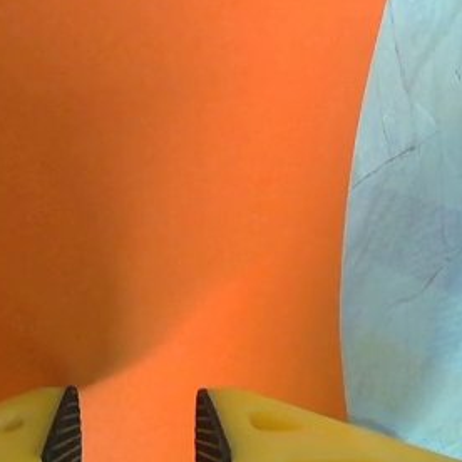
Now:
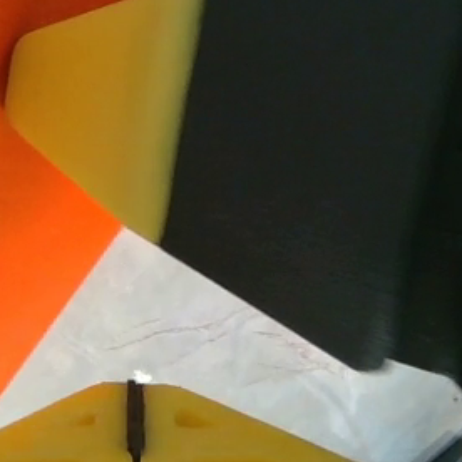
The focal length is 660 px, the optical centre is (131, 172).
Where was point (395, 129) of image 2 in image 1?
out of view
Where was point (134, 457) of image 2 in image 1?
on the gripper
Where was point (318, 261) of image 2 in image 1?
out of view
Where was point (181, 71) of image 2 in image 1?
out of view
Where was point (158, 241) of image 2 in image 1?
moved
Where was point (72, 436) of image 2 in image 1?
on the gripper
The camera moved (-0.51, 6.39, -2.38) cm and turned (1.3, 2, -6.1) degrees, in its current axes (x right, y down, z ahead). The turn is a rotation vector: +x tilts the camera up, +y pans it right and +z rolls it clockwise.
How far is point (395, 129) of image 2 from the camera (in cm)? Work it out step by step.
Same point in image 1: out of view, so can't triangulate
Depth ≈ 7.9 cm
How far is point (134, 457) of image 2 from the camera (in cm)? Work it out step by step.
Same point in image 1: it moves with the camera, so can't triangulate
Depth ≈ 7.0 cm
